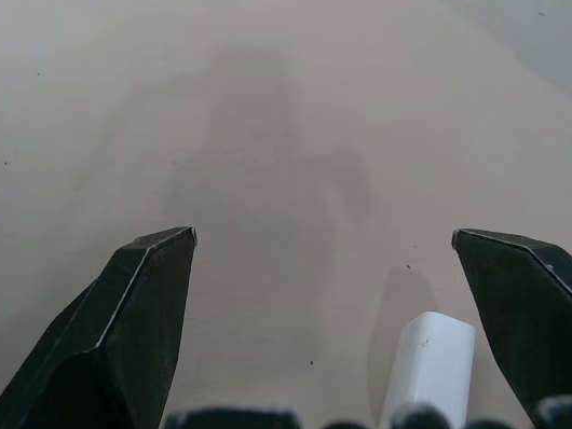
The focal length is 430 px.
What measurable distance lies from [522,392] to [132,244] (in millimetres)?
78

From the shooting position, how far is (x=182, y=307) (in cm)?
9.5

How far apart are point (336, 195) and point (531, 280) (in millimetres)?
137

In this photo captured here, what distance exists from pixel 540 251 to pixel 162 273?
68 mm

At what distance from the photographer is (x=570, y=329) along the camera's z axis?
6.6 cm

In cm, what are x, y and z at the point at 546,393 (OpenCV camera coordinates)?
(4.4, 3.0, 7.1)

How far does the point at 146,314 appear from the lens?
0.07 metres

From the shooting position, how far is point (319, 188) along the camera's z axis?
210mm

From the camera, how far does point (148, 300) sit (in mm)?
72

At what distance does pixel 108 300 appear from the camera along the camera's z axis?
6.6 cm

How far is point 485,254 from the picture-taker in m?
0.09

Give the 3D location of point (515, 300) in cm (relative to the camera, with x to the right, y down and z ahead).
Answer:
(4.3, 1.6, 7.9)

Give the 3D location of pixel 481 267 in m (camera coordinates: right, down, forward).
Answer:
(0.043, 0.012, 0.092)

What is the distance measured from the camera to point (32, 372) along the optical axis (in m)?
0.06

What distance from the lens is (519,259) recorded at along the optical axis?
0.253ft
